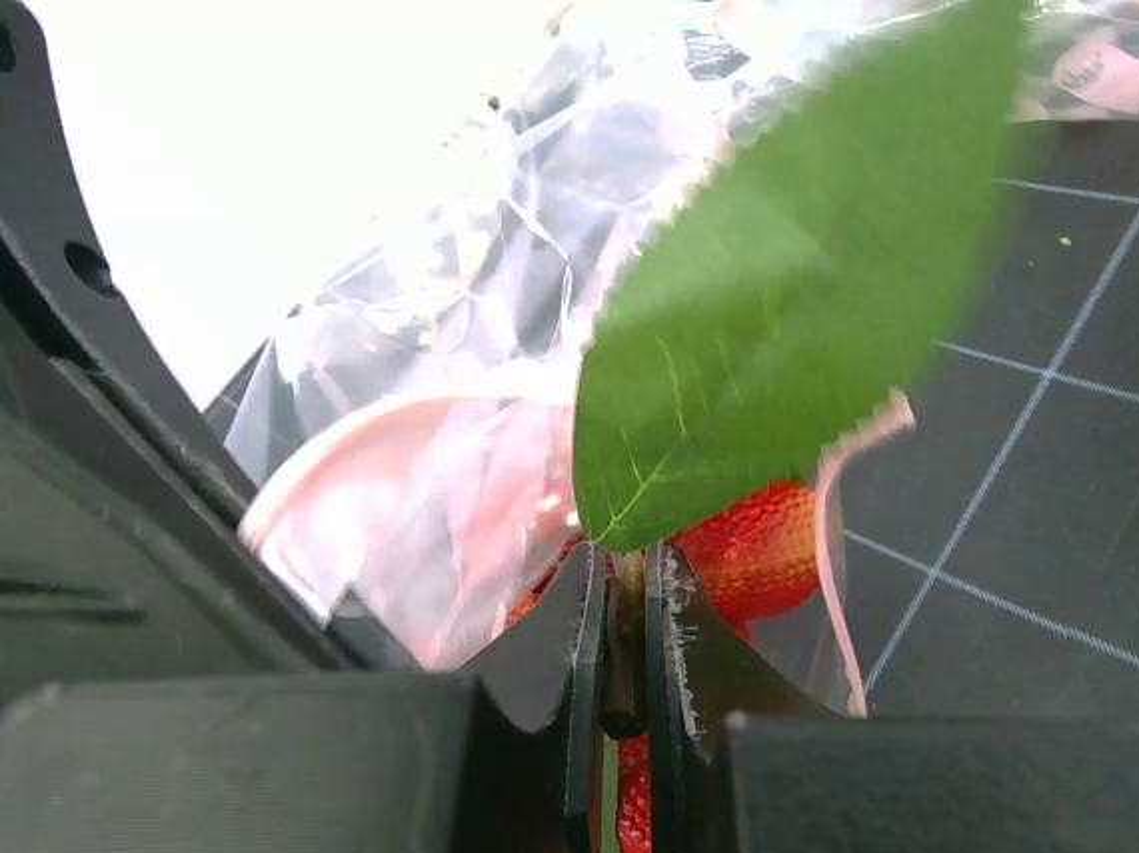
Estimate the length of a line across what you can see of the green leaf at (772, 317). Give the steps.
True size: about 7.8 cm
Edge pixels: (580, 510), (1018, 72)
Size in the image = sqrt((1018 - 580)^2 + (510 - 72)^2) = 619 px
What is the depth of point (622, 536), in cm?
12.2
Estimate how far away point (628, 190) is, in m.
0.521
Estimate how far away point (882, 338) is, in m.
0.090
